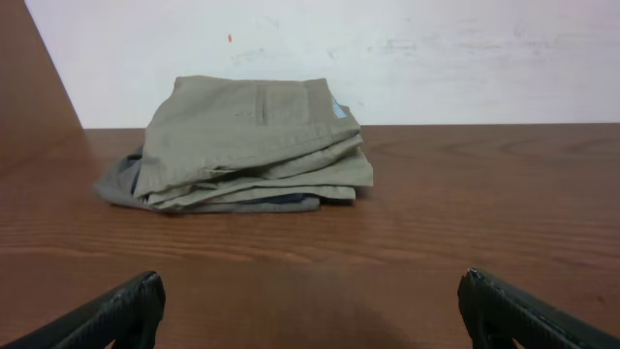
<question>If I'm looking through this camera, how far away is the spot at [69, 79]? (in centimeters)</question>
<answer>approximately 60.3 centimeters</answer>
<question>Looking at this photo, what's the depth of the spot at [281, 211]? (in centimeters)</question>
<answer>approximately 39.3 centimeters</answer>
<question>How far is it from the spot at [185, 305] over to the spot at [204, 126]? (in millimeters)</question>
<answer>approximately 212 millimeters</answer>
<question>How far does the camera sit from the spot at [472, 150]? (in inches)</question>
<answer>approximately 20.0 inches</answer>
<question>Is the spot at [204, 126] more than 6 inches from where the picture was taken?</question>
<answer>yes</answer>
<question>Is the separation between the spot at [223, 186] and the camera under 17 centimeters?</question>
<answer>no</answer>
